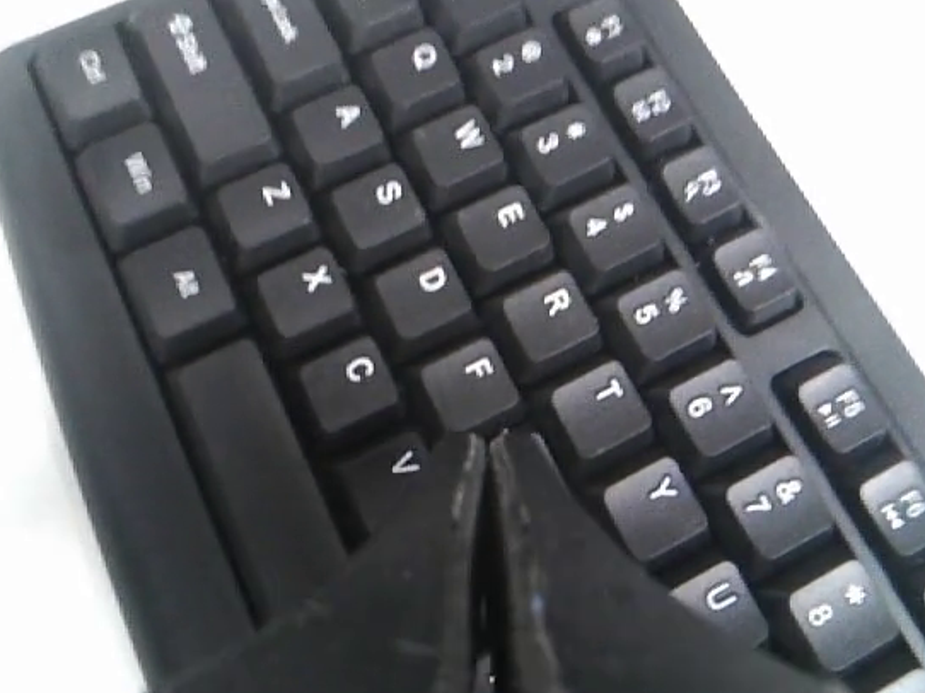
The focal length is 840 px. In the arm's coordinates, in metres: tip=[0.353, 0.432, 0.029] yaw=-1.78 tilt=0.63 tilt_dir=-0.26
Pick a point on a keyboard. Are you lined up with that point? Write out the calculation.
Keyboard: pixel (357, 195)
Where the gripper would land, going straight down: (476, 537)
Offset right in the image ≈ -0.023 m
Offset up in the image ≈ 0.062 m
Image right, in the arm's axes = (cos(yaw), sin(yaw)) = (cos(-1.78), sin(-1.78)) = (-0.208, -0.978)
Image up, in the arm's axes = (-sin(yaw), cos(yaw)) = (0.978, -0.208)
Move = offset right × image right + offset up × image up = -0.023 × (-0.208, -0.978) + 0.062 × (0.978, -0.208) = (0.065, 0.010) m
Goal = tip + move = (0.353, 0.432) + (0.065, 0.010) = (0.418, 0.442) m
Length of the move = √(0.065² + 0.010²) = 0.066 m
Lined up (within 0.02 m)? 0.066 ≥ 0.02, so no
